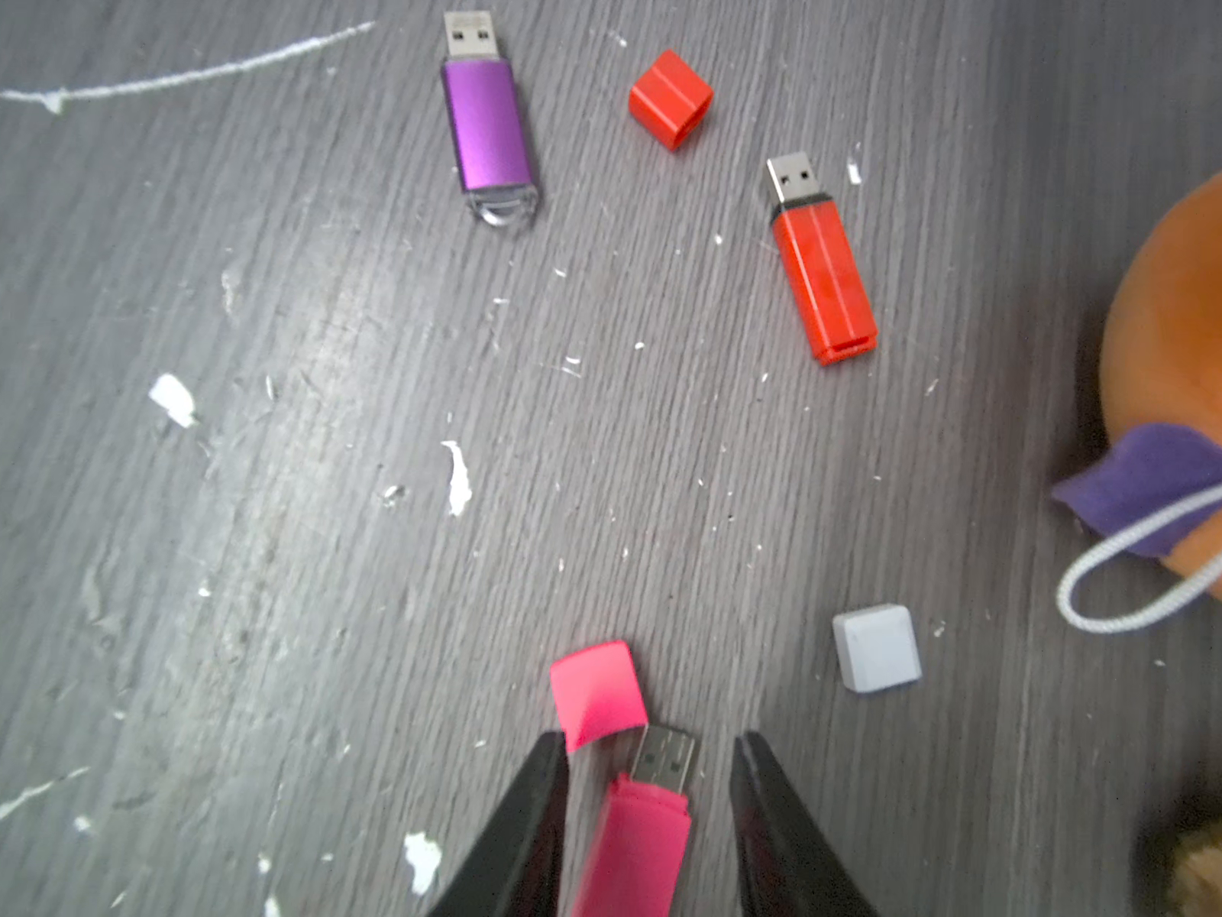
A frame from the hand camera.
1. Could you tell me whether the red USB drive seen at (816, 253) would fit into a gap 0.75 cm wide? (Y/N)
N
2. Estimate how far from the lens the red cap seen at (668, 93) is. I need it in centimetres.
13.4
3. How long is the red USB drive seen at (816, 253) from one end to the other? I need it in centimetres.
5.4
